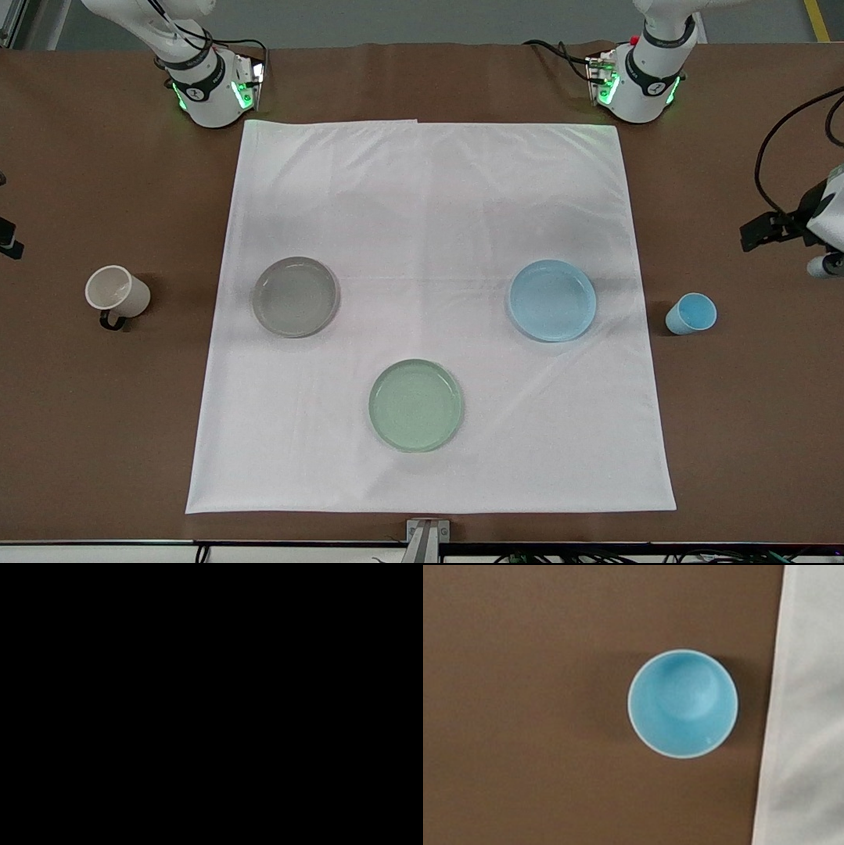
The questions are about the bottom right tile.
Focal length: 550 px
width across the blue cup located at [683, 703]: 8.4 centimetres
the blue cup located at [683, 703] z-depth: 45.5 centimetres
